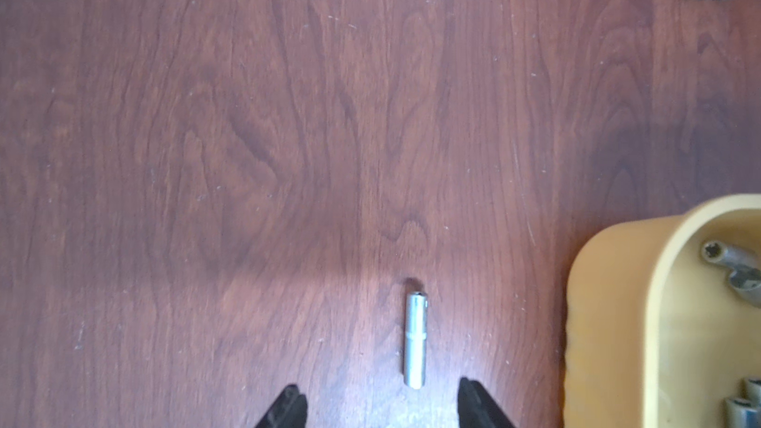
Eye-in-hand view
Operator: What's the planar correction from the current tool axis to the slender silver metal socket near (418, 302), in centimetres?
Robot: You'd move 1.7 centimetres to the right and 2.9 centimetres down.
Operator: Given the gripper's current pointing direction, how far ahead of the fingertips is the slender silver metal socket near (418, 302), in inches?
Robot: The slender silver metal socket near (418, 302): 2.6 inches.
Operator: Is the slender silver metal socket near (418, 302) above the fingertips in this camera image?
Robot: Yes.
